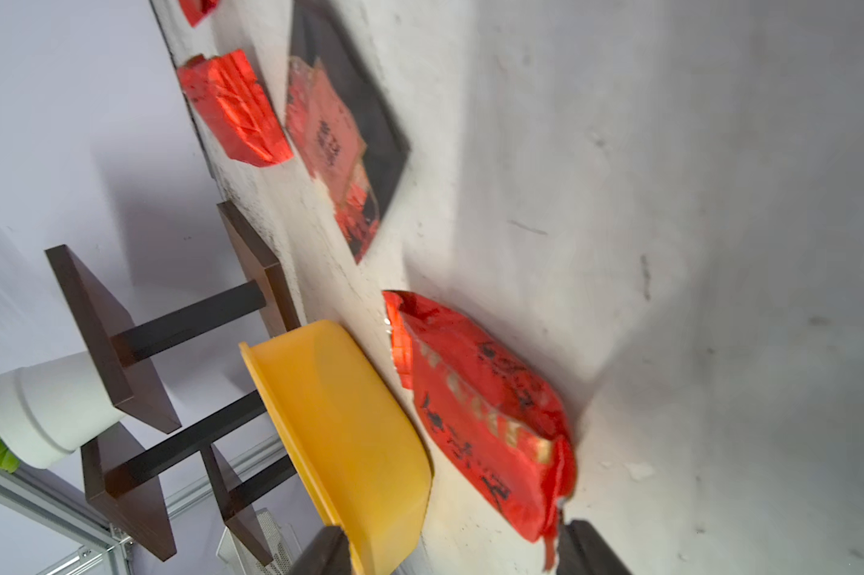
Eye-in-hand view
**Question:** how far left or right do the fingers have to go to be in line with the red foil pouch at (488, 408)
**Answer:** Right 1.0 cm

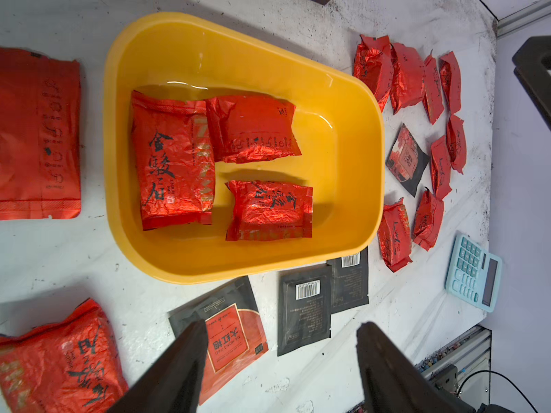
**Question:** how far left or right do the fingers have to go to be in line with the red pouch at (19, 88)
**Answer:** Left 16.5 cm

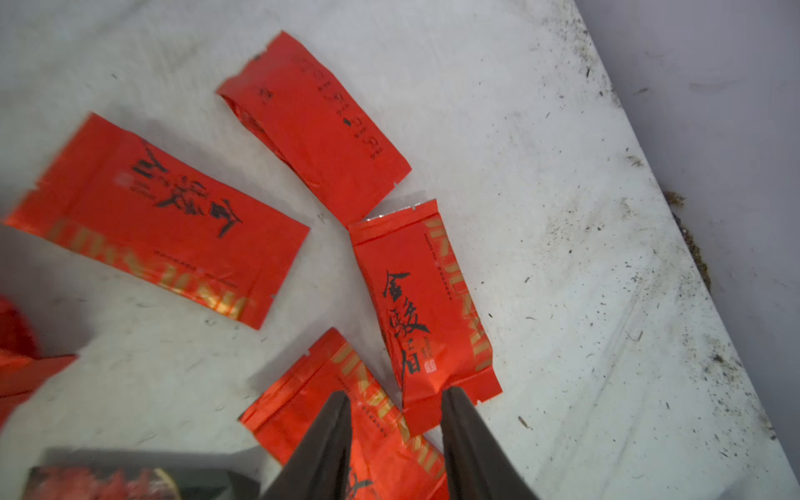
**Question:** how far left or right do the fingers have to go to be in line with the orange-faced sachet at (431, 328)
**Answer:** Right 1.8 cm

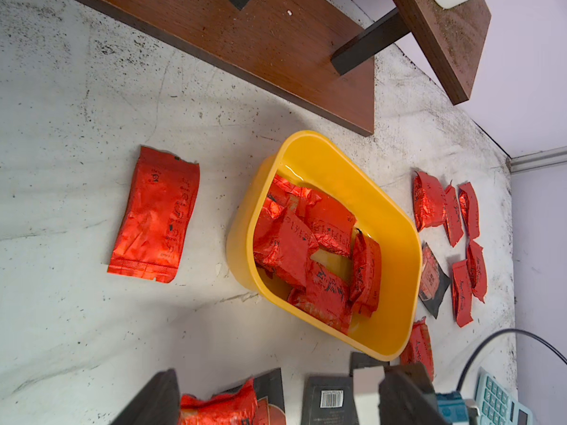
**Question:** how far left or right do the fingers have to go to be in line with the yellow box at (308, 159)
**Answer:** Right 2.7 cm

